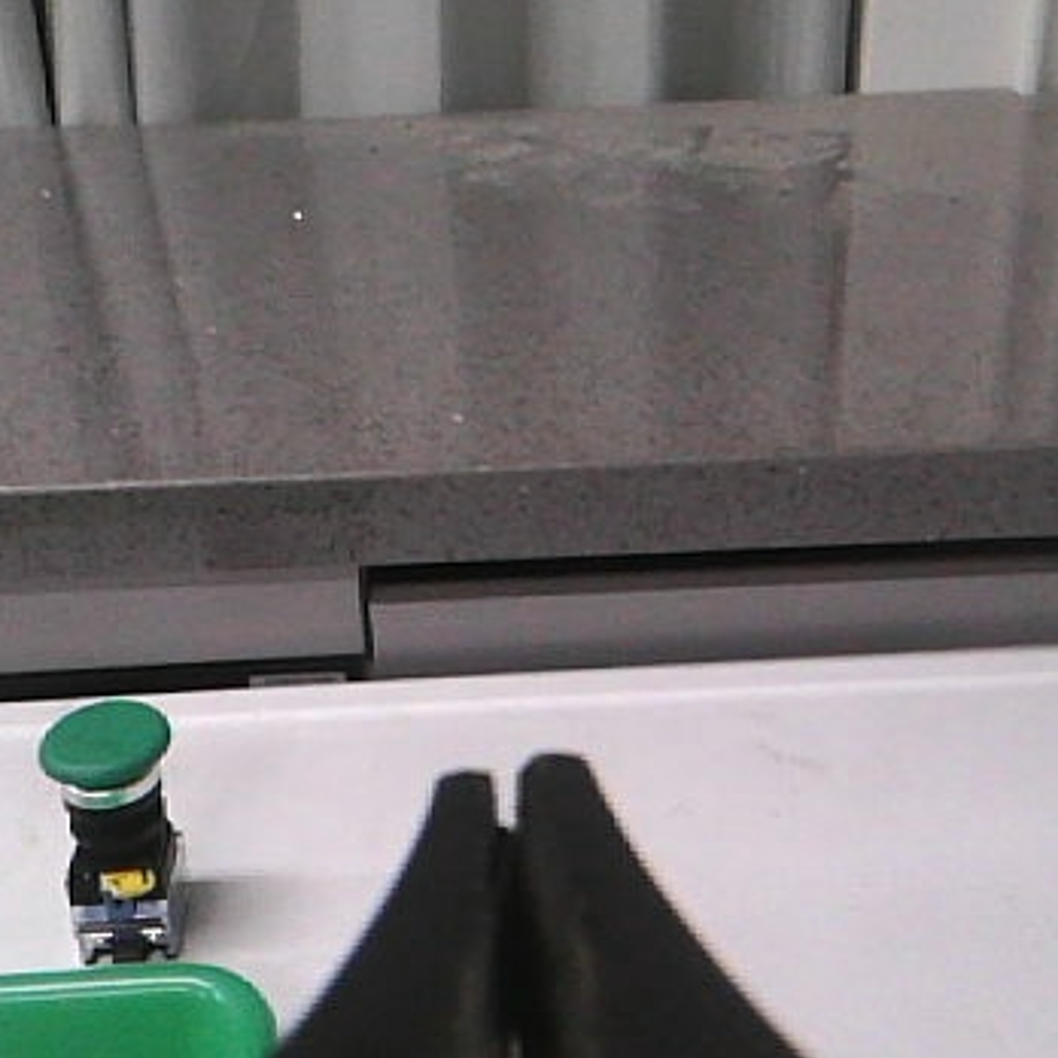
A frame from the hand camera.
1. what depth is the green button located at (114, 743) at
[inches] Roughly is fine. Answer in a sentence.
The camera is separated from the green button located at (114, 743) by 18 inches.
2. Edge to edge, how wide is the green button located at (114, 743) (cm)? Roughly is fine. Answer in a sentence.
The real-world width of the green button located at (114, 743) is close to 4 centimetres.
